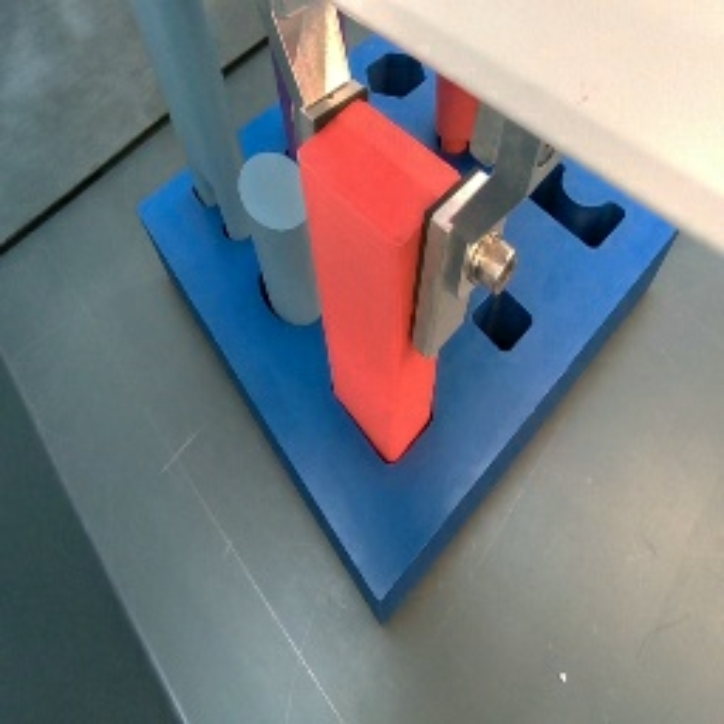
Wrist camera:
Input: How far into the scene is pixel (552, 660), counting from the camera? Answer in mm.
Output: 204
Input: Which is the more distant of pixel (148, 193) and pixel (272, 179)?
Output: pixel (148, 193)
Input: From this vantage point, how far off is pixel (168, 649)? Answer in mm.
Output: 220
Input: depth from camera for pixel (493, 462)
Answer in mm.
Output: 198
